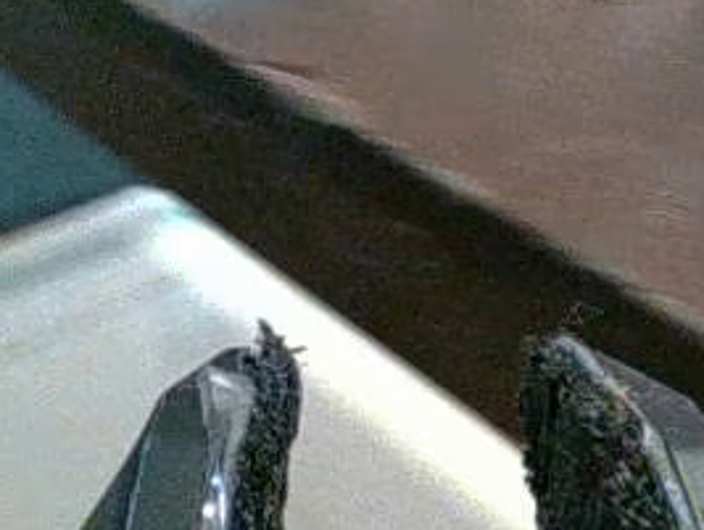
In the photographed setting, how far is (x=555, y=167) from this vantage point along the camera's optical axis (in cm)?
17.6

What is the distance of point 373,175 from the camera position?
0.186 metres

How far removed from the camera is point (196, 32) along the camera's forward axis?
209mm

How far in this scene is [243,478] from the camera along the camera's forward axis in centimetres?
8.8

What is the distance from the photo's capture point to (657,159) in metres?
0.180

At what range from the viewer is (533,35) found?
21.5cm

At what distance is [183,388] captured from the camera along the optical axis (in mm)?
96

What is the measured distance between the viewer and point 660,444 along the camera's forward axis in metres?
0.087

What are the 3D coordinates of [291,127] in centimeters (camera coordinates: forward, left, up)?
(19.8, 1.1, 2.5)

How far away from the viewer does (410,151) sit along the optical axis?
179 mm

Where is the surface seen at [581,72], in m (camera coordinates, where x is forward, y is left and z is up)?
(0.204, -0.043, 0.037)
